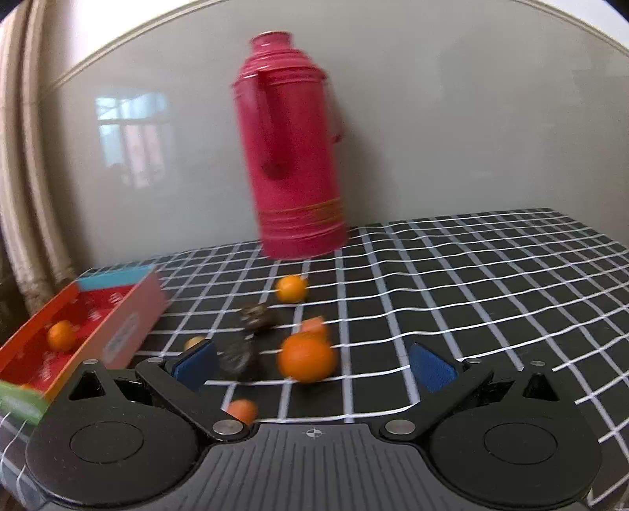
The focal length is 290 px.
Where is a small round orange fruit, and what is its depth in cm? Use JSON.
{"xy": [306, 359], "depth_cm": 20.4}
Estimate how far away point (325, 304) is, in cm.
31.8
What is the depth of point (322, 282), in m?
0.369
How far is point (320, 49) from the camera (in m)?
0.435
